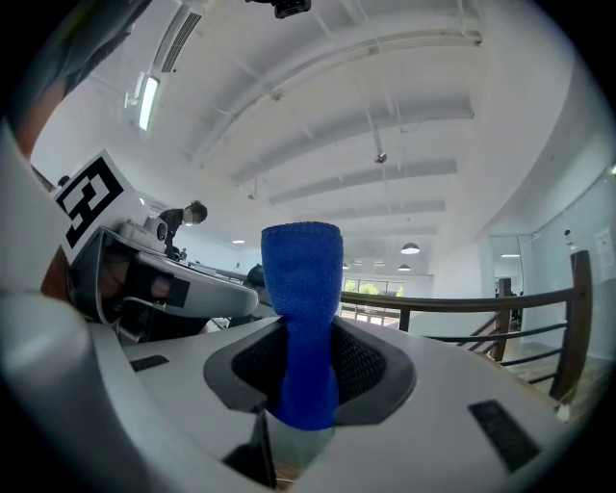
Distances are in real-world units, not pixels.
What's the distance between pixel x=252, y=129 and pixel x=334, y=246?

3.23m.

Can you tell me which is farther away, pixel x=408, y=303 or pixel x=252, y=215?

Pixel x=252, y=215.

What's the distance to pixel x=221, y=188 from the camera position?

3.67m.

